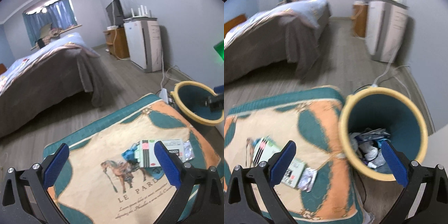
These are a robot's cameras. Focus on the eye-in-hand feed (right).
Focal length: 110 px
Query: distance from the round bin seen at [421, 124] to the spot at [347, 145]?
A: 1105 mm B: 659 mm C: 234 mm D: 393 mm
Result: C
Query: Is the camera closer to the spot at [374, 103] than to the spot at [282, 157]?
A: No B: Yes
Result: A
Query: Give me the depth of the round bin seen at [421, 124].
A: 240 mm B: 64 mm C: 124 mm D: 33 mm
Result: A
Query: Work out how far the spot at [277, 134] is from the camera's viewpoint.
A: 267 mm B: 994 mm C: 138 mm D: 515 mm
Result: A
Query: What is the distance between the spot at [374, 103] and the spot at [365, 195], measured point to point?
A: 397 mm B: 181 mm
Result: A
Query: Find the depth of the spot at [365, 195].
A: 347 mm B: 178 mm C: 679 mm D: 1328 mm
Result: A
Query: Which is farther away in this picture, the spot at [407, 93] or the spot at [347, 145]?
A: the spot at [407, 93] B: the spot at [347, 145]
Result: A
